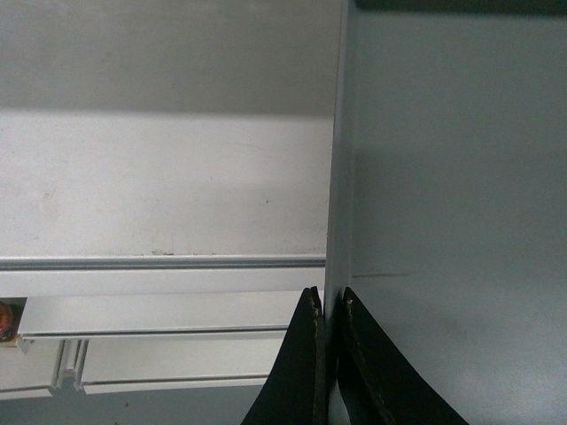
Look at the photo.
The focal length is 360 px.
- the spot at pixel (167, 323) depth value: 499 mm
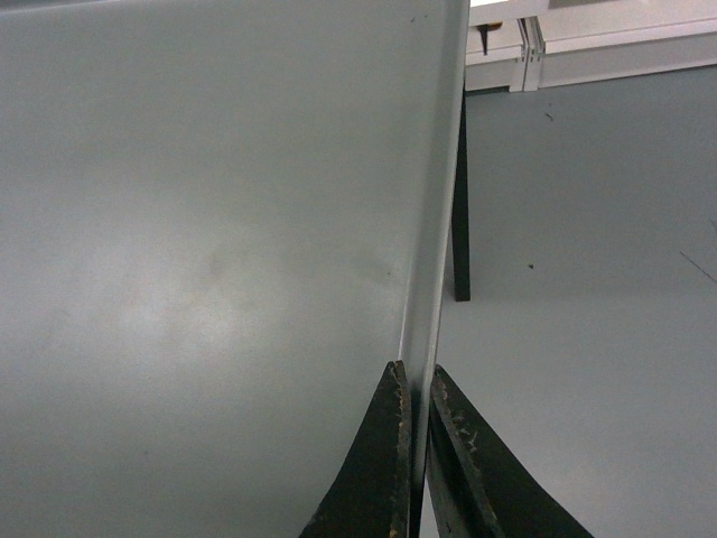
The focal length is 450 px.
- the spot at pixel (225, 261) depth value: 127 mm
